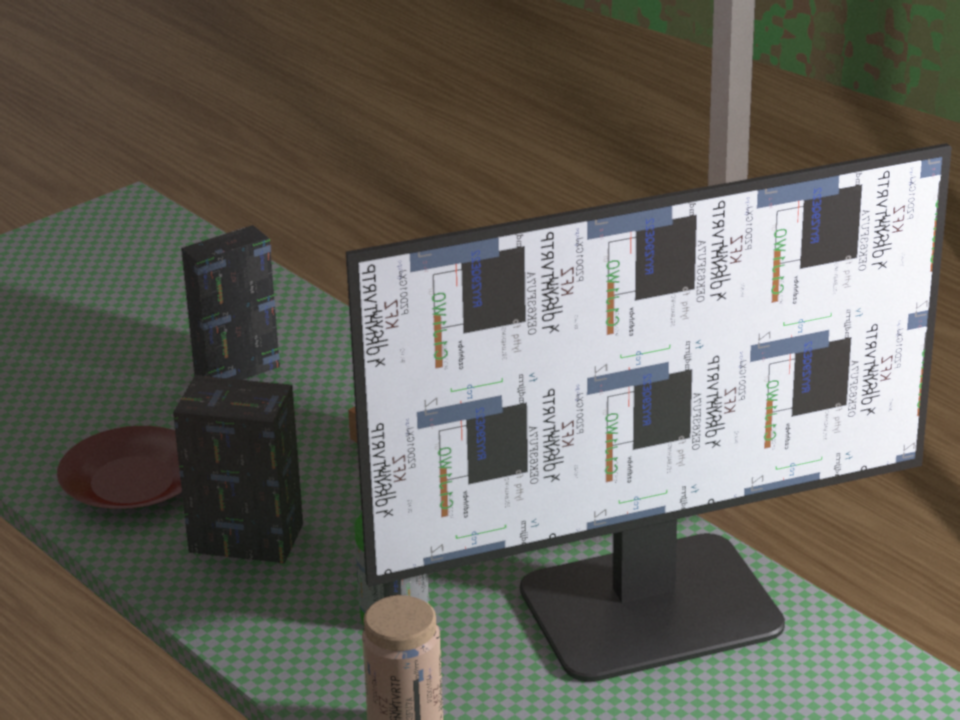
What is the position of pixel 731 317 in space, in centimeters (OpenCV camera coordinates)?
(22.4, -3.8, 207.5)

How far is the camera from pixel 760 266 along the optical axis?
2.057 meters

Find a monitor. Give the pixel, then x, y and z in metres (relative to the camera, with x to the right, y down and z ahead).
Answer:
[643, 390], at (0.146, 0.027, 2.085)

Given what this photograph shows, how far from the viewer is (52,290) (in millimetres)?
2768

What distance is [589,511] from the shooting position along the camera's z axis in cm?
213.5

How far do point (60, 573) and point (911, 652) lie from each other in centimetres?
190.9

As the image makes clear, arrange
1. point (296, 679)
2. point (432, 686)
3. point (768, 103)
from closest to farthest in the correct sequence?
1. point (432, 686)
2. point (296, 679)
3. point (768, 103)

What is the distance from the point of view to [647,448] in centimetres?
212.0

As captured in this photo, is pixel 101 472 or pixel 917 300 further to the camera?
pixel 101 472

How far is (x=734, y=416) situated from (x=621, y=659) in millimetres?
246

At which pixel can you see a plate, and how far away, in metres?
(122,467), 2.442 metres

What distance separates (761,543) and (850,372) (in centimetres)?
164.2

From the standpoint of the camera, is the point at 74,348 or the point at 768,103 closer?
the point at 74,348

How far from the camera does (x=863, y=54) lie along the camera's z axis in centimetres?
512.1

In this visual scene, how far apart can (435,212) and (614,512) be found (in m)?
2.644

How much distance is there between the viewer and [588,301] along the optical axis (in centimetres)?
201.7

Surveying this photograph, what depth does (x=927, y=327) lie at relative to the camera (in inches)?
84.81

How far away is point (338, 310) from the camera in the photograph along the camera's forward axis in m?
2.713

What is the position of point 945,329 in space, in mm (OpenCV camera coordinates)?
(860, -56, 4312)
